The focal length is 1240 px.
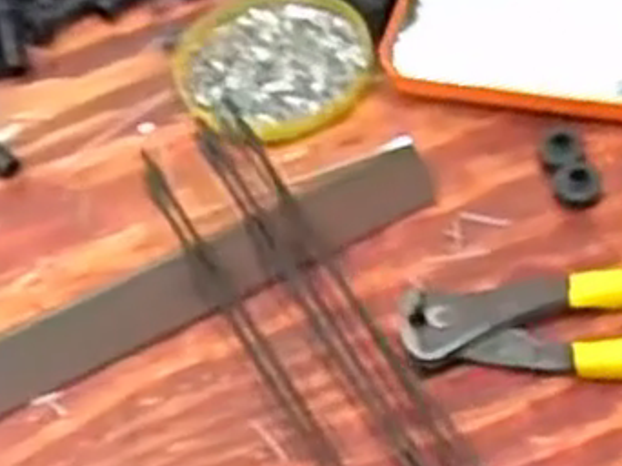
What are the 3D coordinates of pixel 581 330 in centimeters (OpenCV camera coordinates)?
(9.8, 3.5, 44.3)

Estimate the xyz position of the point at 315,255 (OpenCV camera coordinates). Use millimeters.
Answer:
(2, 9, 475)

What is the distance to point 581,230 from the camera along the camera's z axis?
0.473m

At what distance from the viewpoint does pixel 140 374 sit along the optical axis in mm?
464

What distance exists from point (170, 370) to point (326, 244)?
2.92 inches

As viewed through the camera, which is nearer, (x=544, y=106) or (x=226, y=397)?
(x=226, y=397)

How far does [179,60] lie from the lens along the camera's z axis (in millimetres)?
554

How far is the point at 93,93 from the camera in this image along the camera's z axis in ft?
1.848

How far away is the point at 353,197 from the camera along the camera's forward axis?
48.1cm

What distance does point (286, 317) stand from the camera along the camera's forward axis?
462mm

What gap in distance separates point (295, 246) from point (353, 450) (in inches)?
3.45

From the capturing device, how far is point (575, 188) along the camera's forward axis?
1.555 ft

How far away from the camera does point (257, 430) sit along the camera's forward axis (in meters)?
0.439

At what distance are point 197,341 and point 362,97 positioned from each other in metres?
0.131

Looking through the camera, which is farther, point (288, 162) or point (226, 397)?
point (288, 162)

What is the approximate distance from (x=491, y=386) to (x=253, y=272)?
0.100m

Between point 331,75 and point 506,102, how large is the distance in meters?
0.079

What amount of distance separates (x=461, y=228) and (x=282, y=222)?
0.227 ft

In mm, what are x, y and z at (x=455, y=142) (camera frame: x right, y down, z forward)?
(60, -37, 507)

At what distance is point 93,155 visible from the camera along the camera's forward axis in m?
0.535
